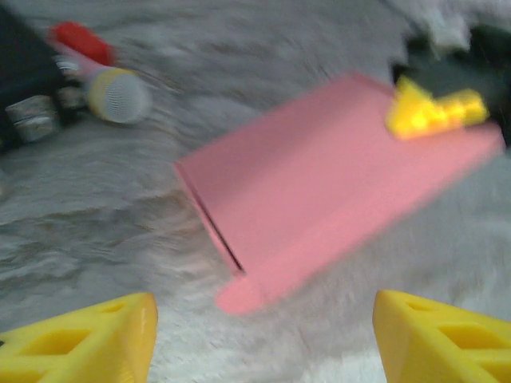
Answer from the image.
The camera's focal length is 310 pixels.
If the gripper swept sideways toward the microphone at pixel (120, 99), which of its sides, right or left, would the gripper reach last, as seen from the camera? Left
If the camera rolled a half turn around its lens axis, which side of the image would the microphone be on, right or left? Right
